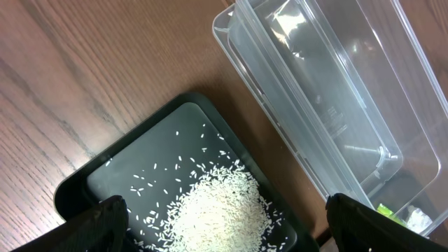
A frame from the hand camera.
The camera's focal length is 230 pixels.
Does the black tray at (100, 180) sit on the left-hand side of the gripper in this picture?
Yes.
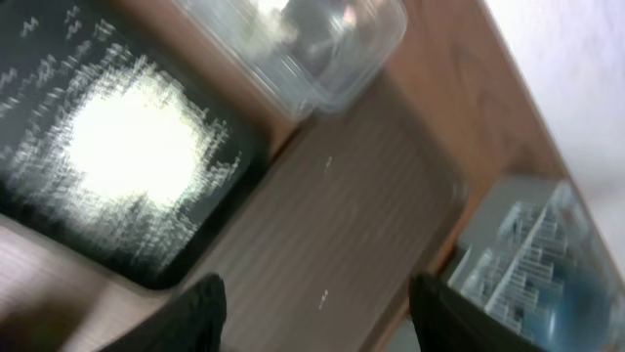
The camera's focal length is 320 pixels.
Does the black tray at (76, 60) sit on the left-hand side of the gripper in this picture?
Yes.
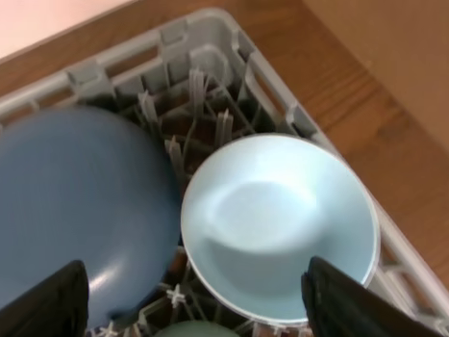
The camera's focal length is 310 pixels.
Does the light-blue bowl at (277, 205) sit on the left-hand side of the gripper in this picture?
No.
